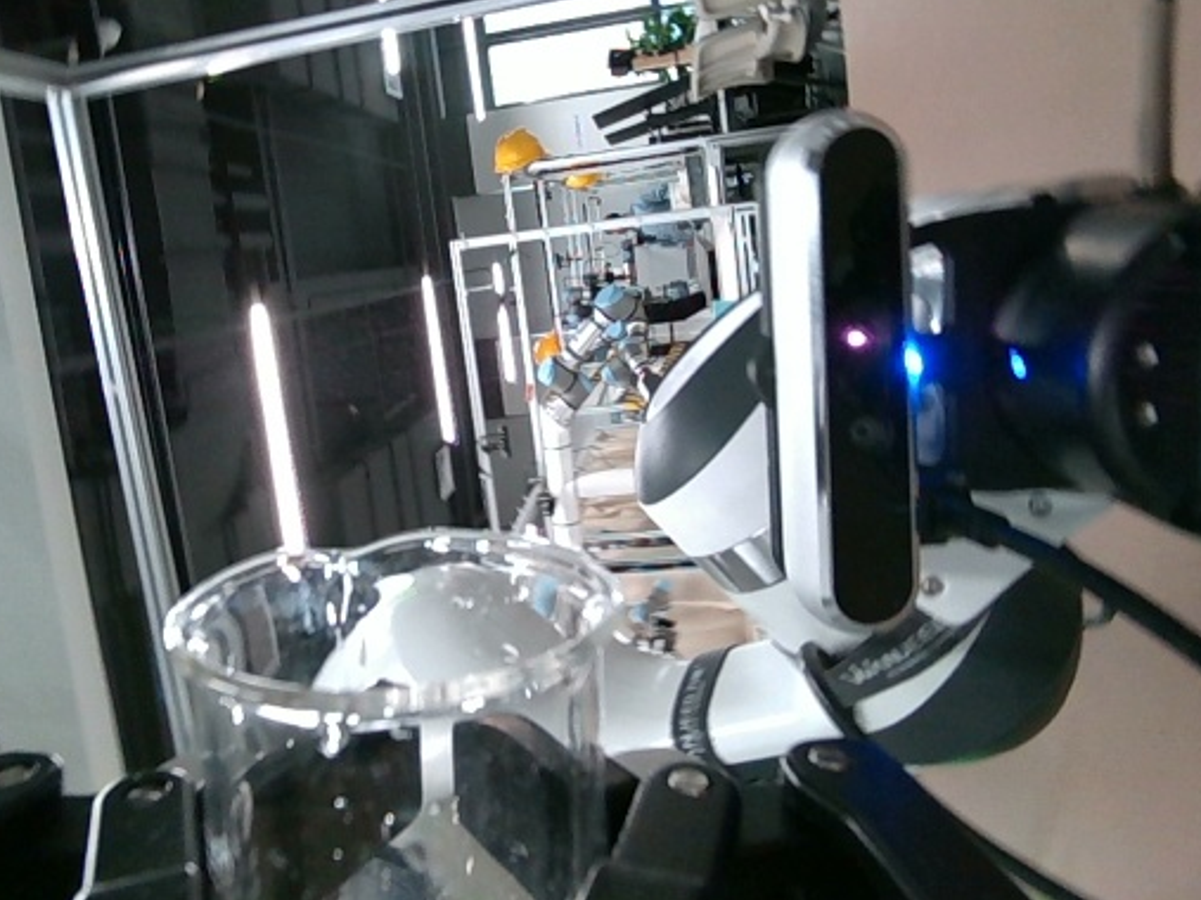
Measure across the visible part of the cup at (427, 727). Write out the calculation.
True size ≈ 4.7 cm
Endpoints: (193, 727), (598, 727)
Size in pixels = 598 − 193 = 405 px
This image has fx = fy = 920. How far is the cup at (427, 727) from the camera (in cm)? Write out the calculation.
Depth = focal length × true size / size in pixels = 920 × 4.7 / 405 = 10.7 cm
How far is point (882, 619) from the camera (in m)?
0.195
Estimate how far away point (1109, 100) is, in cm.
52.3
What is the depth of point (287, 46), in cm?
137.3
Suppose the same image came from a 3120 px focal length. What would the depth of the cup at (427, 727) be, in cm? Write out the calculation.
Depth = focal length × true size / size in pixels = 3120 × 4.7 / 405 = 36.2 cm
